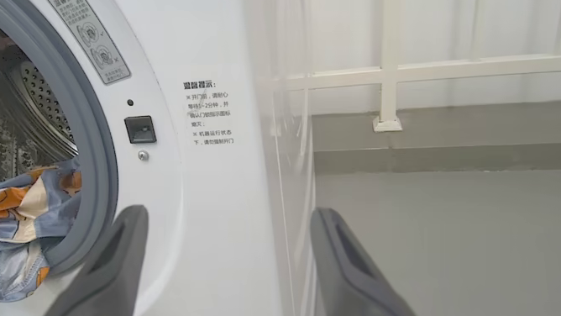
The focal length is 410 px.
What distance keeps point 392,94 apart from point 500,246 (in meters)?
0.53

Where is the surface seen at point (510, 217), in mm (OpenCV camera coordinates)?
(489, 130, 957)

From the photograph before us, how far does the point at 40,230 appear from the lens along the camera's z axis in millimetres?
366

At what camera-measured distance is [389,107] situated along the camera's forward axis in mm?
1257

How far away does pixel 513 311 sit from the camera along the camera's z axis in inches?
28.30

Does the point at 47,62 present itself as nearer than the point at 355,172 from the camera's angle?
Yes

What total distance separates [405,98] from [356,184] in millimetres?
347

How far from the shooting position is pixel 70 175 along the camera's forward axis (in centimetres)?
45.3

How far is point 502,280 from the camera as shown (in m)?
0.79

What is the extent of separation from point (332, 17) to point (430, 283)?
746 millimetres

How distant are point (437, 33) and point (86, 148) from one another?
107.6 centimetres

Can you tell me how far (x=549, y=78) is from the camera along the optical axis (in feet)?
4.08

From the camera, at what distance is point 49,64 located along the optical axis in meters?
0.29

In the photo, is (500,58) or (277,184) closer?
(277,184)

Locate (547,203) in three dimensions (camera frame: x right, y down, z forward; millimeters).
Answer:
(584, 104, 991)

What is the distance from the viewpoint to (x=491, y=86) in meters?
1.28

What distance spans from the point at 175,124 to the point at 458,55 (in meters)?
1.09

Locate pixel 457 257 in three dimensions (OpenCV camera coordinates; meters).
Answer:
(0.342, 0.197, 0.853)

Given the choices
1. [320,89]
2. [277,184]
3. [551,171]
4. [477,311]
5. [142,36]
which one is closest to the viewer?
[142,36]

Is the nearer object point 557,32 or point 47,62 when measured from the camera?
point 47,62

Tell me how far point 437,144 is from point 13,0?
3.443ft

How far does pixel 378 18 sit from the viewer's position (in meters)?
1.17

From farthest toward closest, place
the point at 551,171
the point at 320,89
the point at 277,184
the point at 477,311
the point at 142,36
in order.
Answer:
the point at 320,89 > the point at 551,171 > the point at 477,311 > the point at 277,184 > the point at 142,36
